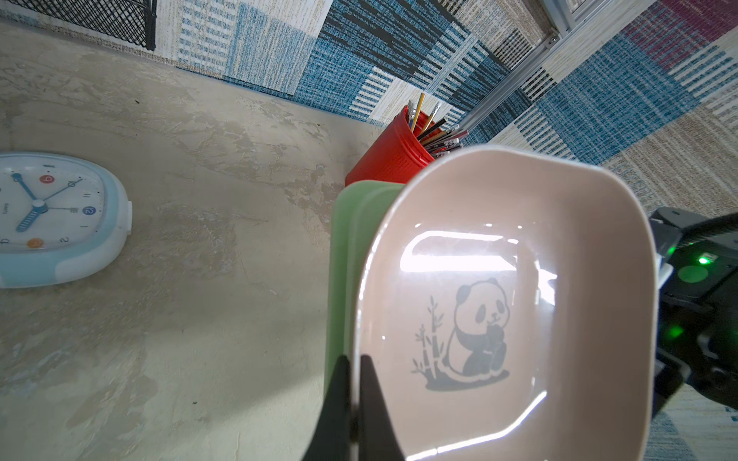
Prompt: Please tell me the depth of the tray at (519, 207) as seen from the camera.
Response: 0.132 metres

